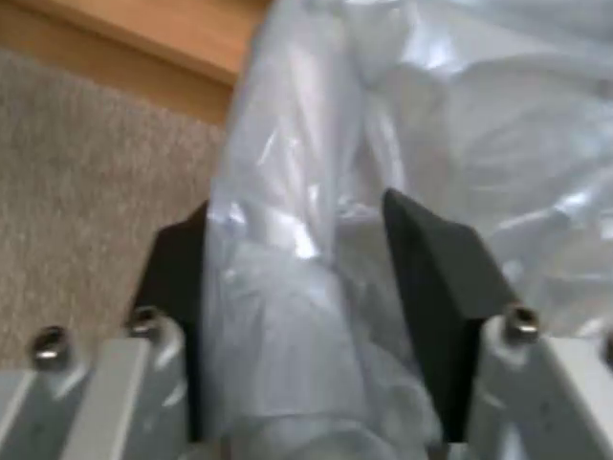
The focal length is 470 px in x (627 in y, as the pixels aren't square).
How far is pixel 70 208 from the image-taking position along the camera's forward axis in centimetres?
37.5

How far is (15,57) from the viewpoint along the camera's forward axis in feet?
1.339

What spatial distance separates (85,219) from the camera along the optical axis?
377 mm

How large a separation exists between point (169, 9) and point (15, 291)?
0.229m

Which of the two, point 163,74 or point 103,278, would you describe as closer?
point 103,278

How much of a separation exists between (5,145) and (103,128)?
8.2cm

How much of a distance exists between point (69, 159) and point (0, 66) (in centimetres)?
9.6

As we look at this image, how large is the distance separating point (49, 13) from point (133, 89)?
0.287 feet

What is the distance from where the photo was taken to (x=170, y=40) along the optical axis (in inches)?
16.09

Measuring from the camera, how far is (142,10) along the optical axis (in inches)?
16.14

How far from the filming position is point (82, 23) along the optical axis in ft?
1.273

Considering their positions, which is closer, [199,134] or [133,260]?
[133,260]

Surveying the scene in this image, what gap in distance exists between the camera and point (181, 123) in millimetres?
452

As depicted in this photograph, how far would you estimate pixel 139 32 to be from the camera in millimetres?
398

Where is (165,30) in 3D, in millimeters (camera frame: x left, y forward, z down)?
(128, 412, -136)

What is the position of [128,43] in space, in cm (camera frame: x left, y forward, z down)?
(15.8, 40.1, -12.5)
